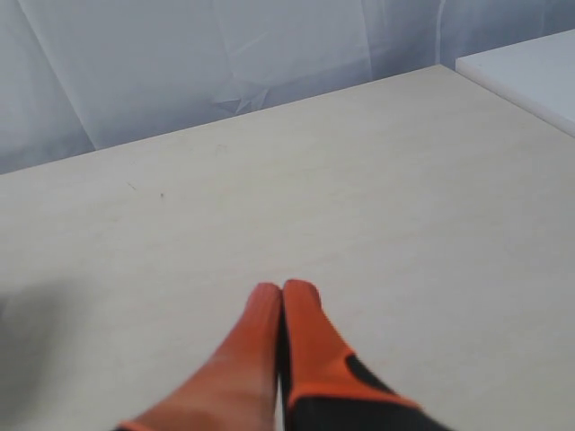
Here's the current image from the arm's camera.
The point at column 171, row 390 has a depth from the camera of 310 mm.
The distance from the camera to the point at column 267, row 351 is 82 mm.
Going straight from the point at column 171, row 390 to the point at column 181, row 372 covers 14 mm.
When the point at column 207, row 372 and the point at column 331, row 215 are compared by camera distance, the farther is the point at column 331, row 215.
Judging by eye, the point at column 122, row 391 is 316 mm from the camera.
